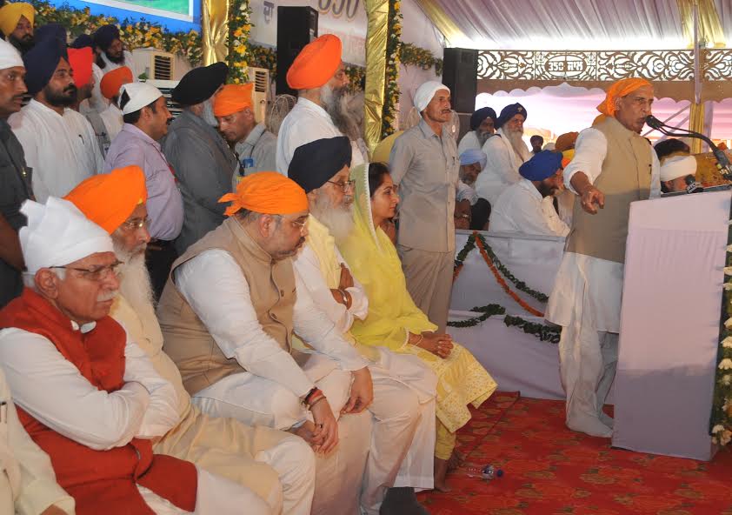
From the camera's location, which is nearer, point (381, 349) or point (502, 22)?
point (381, 349)

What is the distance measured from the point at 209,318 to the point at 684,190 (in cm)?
281

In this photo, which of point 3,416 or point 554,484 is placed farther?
point 554,484

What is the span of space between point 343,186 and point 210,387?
1.08 meters

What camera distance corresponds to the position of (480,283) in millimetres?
5988

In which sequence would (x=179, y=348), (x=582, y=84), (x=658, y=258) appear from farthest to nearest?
(x=582, y=84) > (x=658, y=258) > (x=179, y=348)

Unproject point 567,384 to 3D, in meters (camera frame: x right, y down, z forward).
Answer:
(1.03, 0.65, 4.67)

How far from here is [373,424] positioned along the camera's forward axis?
3.39 m

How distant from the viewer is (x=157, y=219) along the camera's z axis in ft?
12.7

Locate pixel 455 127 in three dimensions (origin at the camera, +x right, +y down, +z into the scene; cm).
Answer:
(119, -172, 1199)

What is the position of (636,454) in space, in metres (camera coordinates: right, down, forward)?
(1.28, 0.93, 4.31)

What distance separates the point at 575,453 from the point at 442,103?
1980 millimetres

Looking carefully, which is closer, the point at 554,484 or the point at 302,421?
the point at 302,421

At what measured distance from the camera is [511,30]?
48.5 ft

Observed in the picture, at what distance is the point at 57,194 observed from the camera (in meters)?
3.82

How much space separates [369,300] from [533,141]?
868 cm

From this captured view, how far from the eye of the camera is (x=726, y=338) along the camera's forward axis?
161 inches

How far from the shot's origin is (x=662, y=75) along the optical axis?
45.0 feet

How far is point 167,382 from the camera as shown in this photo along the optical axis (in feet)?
7.64

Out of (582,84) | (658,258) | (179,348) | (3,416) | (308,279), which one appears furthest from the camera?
(582,84)

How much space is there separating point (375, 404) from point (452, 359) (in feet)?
1.99

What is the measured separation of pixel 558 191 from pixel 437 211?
162 centimetres

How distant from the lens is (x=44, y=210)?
6.74 ft
